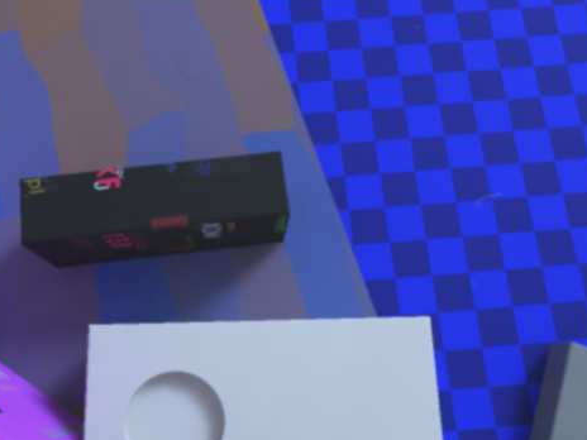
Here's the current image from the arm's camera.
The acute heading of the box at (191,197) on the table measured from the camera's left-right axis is 8°.
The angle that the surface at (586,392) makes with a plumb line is 90°.
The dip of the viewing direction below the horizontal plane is 72°.
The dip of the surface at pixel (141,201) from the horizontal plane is 0°.
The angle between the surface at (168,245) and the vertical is 0°.
